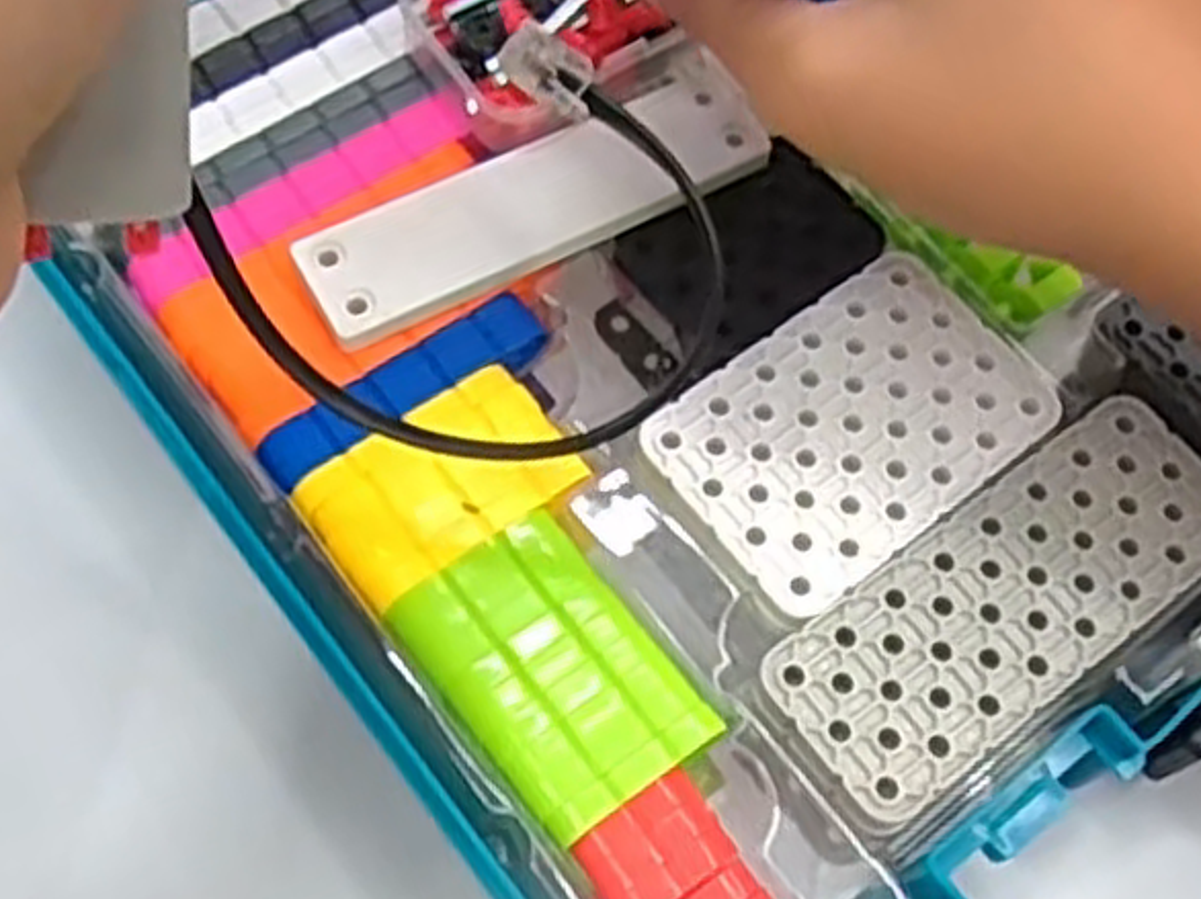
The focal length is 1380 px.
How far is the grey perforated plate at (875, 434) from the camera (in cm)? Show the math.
Endpoints: (716, 541), (988, 326)
True span ≈ 6.9 cm
Span in the image = √((988 − 716)² + (541 − 326)²) = 347 px
Depth = focal length × true span / span in the image = 1380 × 6.9 / 347 = 27.4 cm
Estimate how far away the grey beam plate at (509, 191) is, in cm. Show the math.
Endpoints: (310, 295), (741, 93)
True span ≈ 9.7 cm
Span in the image = √((741 − 310)² + (295 − 93)²) = 476 px
Depth = focal length × true span / span in the image = 1380 × 9.7 / 476 = 28.1 cm
